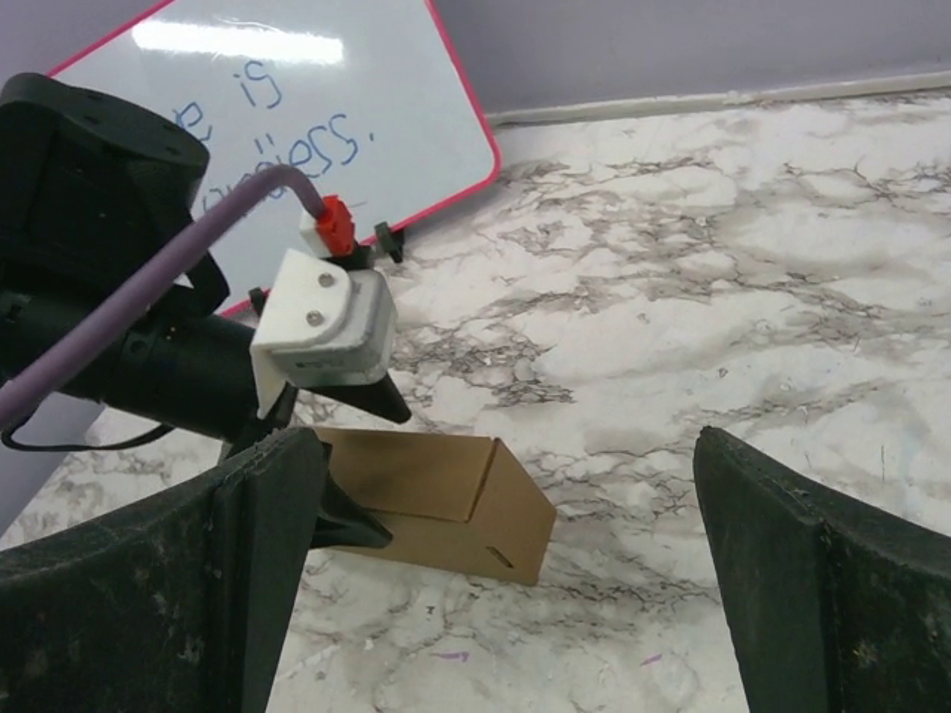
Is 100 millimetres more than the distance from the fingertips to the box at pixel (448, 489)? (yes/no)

no

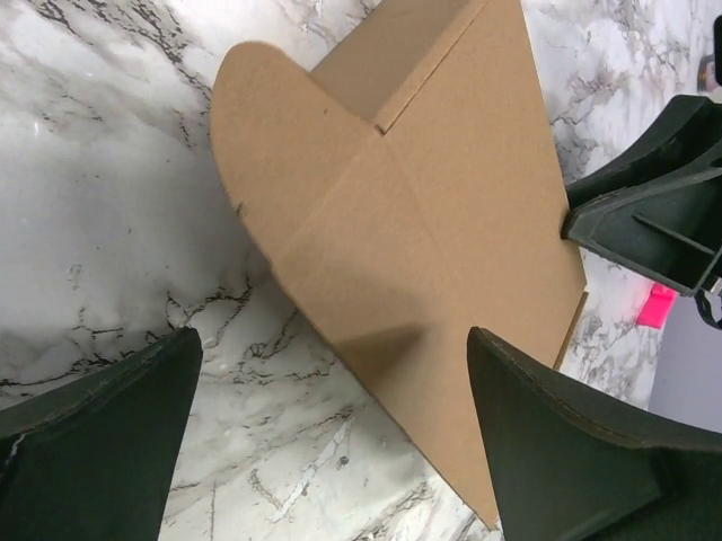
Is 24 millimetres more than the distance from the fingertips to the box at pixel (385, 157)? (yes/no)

no

